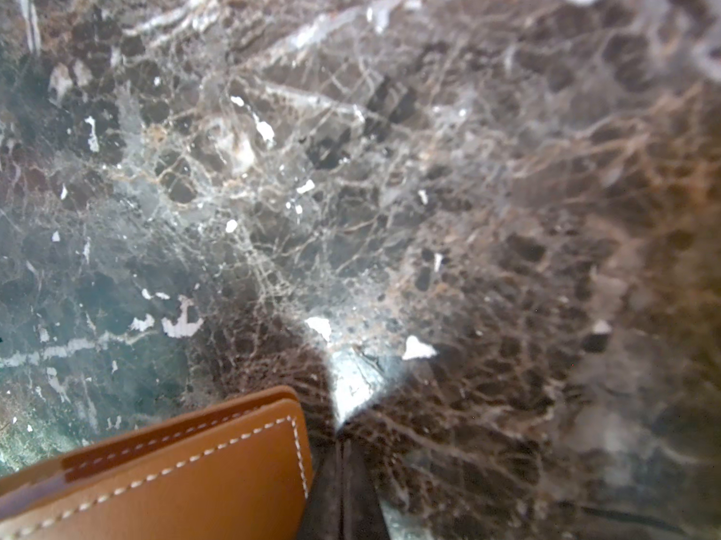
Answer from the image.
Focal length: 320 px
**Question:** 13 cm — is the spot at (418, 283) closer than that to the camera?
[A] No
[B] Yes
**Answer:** B

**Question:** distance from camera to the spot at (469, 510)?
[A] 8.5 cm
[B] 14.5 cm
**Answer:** A

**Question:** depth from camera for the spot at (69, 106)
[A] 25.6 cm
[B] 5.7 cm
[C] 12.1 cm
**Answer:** C

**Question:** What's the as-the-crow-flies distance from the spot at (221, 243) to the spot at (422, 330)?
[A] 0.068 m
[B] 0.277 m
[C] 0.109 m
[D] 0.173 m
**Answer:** A

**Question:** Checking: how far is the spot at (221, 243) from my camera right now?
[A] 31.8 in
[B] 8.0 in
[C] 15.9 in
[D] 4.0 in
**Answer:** D

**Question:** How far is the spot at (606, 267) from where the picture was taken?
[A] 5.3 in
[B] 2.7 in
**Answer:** B

